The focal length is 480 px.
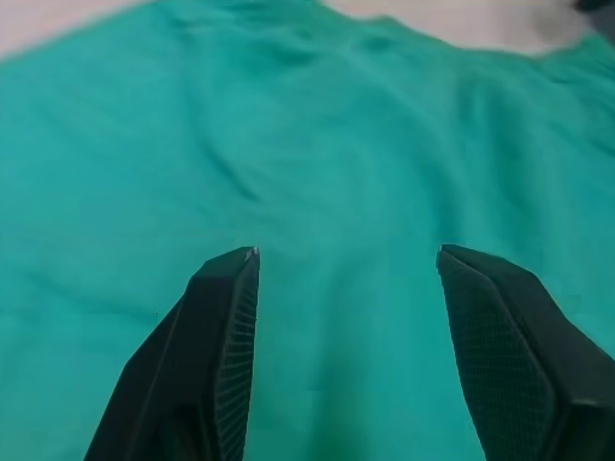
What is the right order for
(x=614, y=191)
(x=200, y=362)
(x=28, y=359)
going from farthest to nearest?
(x=614, y=191), (x=28, y=359), (x=200, y=362)

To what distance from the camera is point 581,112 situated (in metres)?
0.258

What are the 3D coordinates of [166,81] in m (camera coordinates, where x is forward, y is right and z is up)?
(0.268, -0.080, 0.085)

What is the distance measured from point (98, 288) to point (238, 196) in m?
0.074

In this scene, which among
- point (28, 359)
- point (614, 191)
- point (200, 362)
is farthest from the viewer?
point (614, 191)

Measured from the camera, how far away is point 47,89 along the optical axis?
26.5 cm

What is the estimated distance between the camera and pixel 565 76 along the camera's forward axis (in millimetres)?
275

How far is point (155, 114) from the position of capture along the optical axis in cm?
25.3

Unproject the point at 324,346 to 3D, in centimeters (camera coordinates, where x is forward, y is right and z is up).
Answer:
(17.9, 0.6, -4.3)

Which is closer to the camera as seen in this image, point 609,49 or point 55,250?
point 55,250

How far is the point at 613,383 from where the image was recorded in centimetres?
6.0

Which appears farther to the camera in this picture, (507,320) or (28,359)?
(28,359)

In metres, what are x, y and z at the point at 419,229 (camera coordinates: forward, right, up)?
(0.215, 0.051, 0.001)

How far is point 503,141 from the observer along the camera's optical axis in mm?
238

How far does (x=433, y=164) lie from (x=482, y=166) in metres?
0.024

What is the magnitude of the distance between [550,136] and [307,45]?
0.483ft

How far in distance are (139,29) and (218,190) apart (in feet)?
0.474

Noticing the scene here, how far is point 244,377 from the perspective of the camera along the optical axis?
0.263 feet

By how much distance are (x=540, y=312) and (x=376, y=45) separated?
0.842 feet

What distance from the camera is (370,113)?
247 mm

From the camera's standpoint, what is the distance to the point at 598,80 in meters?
0.273

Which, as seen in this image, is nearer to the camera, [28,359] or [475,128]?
[28,359]

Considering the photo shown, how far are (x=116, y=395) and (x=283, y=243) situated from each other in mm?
149
